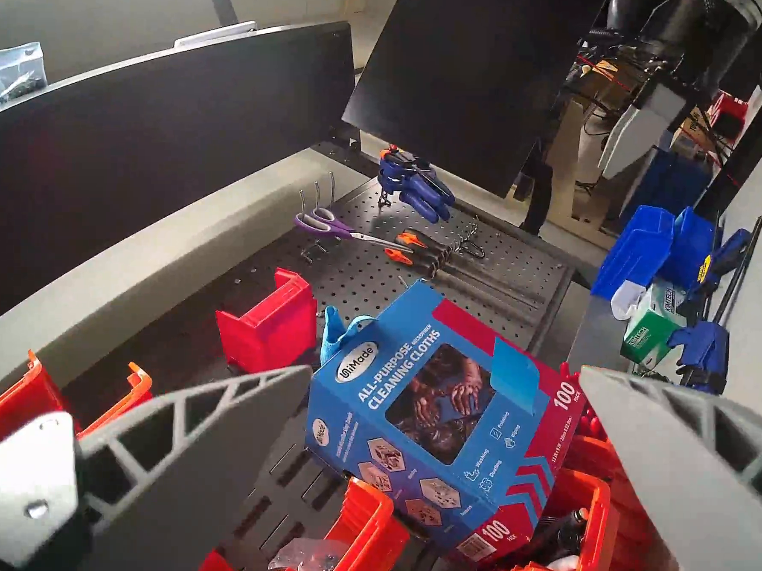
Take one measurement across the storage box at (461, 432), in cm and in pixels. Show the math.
Actual span: about 23.4 cm
Edge pixels: (337, 352), (550, 490)
Span in pixels = sqrt((550 - 337)^2 + (490 - 352)^2) = 254 px
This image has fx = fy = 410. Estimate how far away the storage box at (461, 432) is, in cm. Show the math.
Distance = focal length * actual span / span in pixels = 410 * 23.4 / 254 = 37.8 cm
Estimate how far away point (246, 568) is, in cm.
39.6
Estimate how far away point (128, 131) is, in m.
0.57
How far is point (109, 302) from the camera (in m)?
0.71
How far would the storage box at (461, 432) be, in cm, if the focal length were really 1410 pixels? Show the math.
Distance = focal length * actual span / span in pixels = 1410 * 23.4 / 254 = 129.9 cm
